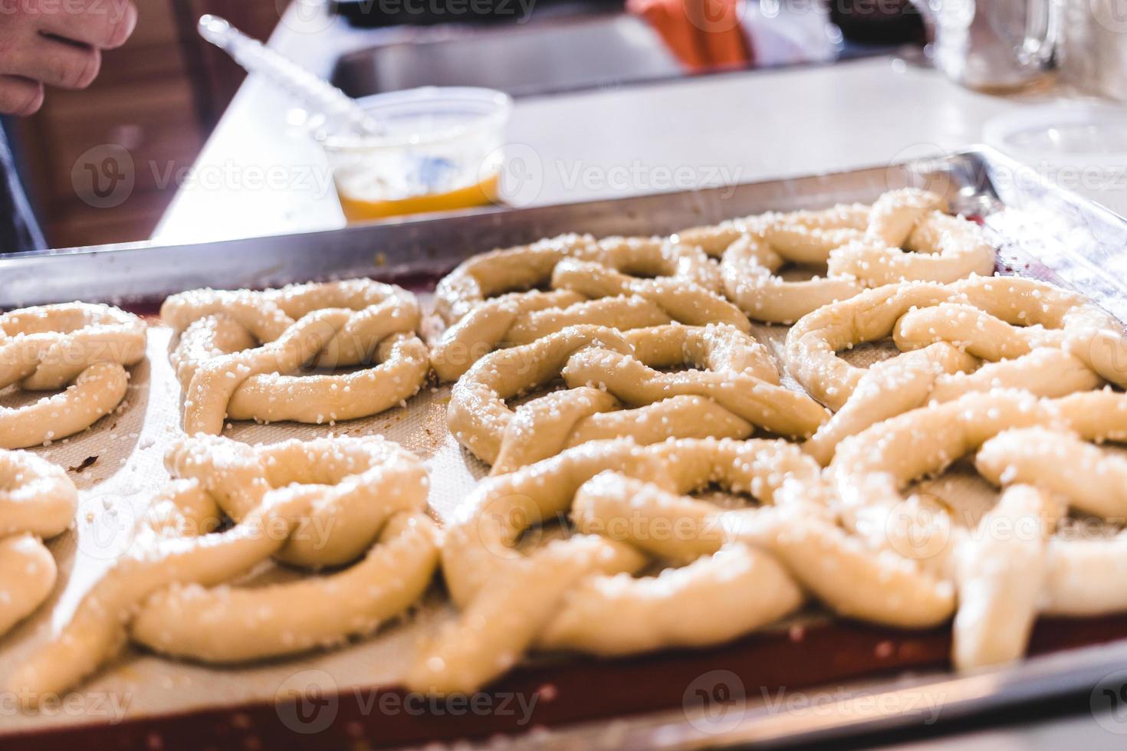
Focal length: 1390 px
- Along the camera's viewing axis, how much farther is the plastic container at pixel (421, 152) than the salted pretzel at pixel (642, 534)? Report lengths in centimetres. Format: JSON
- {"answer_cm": 24.5}
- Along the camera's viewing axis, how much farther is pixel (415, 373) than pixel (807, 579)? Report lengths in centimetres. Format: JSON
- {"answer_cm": 12.8}
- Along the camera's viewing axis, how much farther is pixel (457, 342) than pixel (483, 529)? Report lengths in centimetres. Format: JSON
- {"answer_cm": 10.9}
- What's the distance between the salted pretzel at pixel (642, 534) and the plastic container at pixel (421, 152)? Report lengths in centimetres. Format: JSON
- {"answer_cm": 31.2}
